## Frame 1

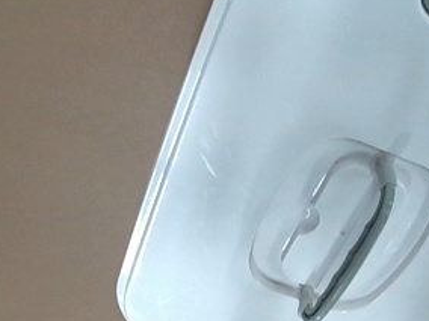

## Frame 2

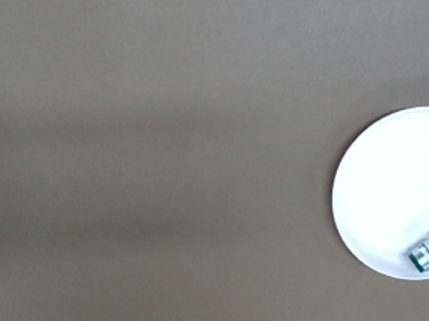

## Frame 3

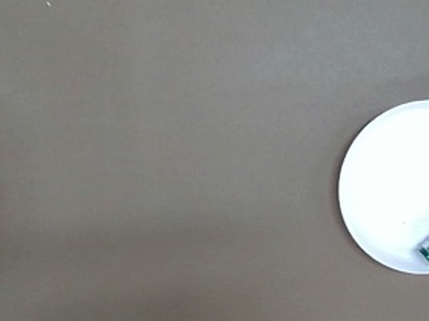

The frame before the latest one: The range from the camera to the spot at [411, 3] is 0.581 m.
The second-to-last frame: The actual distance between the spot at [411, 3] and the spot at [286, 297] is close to 0.334 m.
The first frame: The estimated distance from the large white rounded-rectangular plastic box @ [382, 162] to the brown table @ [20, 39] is 0.314 m.
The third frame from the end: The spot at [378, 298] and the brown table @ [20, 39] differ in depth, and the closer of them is the spot at [378, 298].
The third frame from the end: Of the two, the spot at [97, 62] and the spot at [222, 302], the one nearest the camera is the spot at [222, 302].
